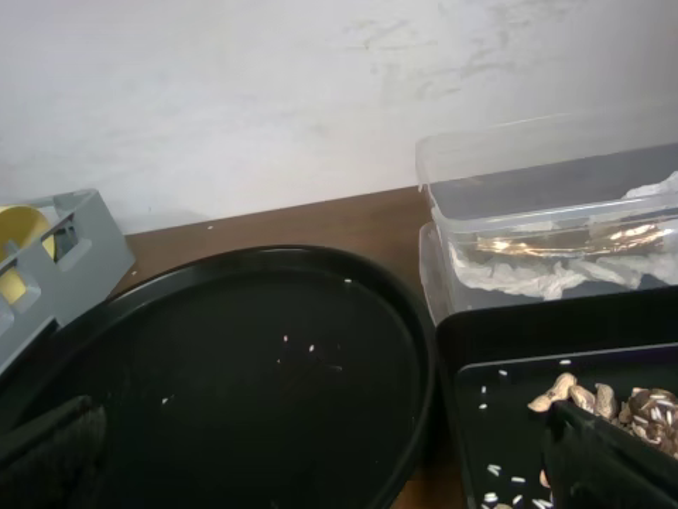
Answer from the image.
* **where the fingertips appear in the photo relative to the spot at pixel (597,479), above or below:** above
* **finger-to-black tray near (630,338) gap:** 29 centimeters
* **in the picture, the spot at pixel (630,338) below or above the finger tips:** above
